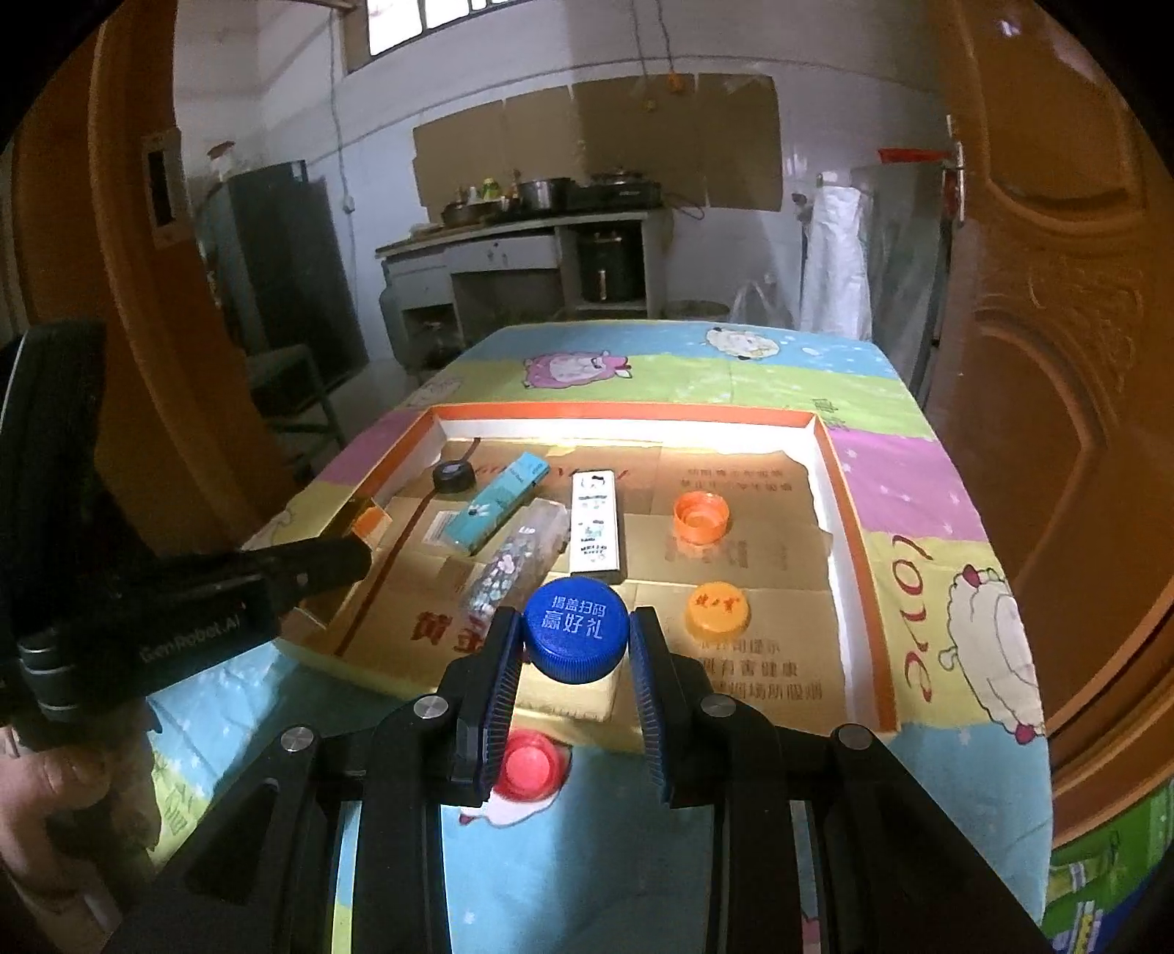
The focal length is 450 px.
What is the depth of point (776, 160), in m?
1.380
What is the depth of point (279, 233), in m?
1.841
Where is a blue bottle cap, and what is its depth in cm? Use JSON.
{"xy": [577, 621], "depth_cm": 11.7}
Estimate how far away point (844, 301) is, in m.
1.070
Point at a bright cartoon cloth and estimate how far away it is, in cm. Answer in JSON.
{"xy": [605, 869], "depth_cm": 12.4}
